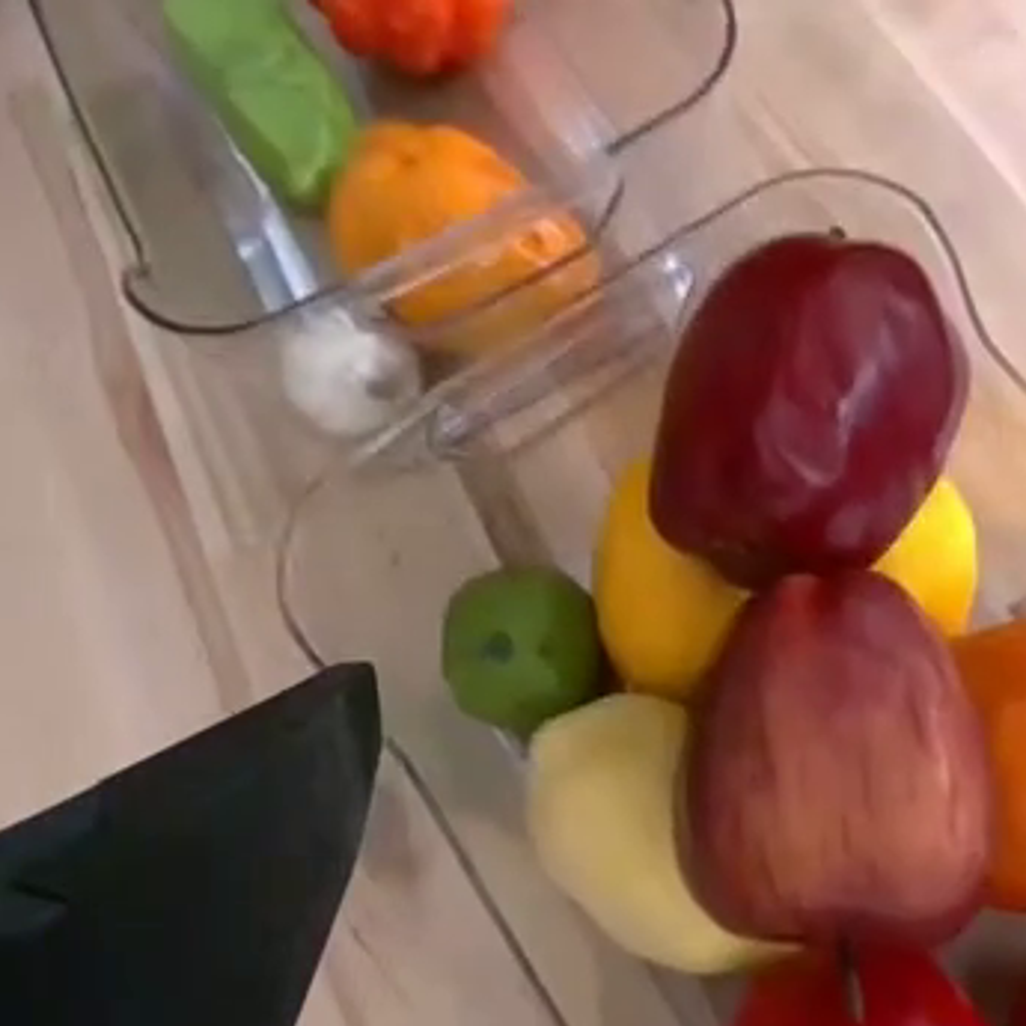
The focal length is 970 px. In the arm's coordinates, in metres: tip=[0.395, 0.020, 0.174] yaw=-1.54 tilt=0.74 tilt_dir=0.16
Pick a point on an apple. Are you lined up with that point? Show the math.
Apple: pixel (834, 807)
Going straight down, the gripper lands at: (761, 784)
Error right in the picture ≈ 0.013 m
Error up in the picture ≈ -0.004 m
Picture right, in the arm's axes = (cos(yaw), sin(yaw)) = (cos(-1.54), sin(-1.54)) = (0.031, -1.000)
Picture up, in the arm's axes = (-sin(yaw), cos(yaw)) = (1.000, 0.031)
Move = error right · picture right + error up · picture up = 0.013 · (0.031, -1.000) + (-0.004) · (1.000, 0.031) = (-0.004, -0.013) m
New position = tip + move = (0.395, 0.020) + (-0.004, -0.013) = (0.391, 0.007) m
Distance to move = √((-0.004)² + (-0.013)²) = 0.014 m
Lined up (within 0.02 m)? 0.014 < 0.02, so yes
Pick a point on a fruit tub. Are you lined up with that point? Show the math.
Fruit tub: pixel (471, 492)
Going straight down, the gripper lands at: (761, 784)
Error right in the picture ≈ -0.095 m
Error up in the picture ≈ 0.111 m
Picture right, in the arm's axes = (cos(yaw), sin(yaw)) = (cos(-1.54), sin(-1.54)) = (0.031, -1.000)
Picture up, in the arm's axes = (-sin(yaw), cos(yaw)) = (1.000, 0.031)
Move = error right · picture right + error up · picture up = -0.095 · (0.031, -1.000) + 0.111 · (1.000, 0.031) = (0.108, 0.098) m
New position = tip + move = (0.395, 0.020) + (0.108, 0.098) = (0.503, 0.118) m
Distance to move = √(0.108² + 0.098²) = 0.146 m
Lined up (within 0.02 m)? 0.146 ≥ 0.02, so no
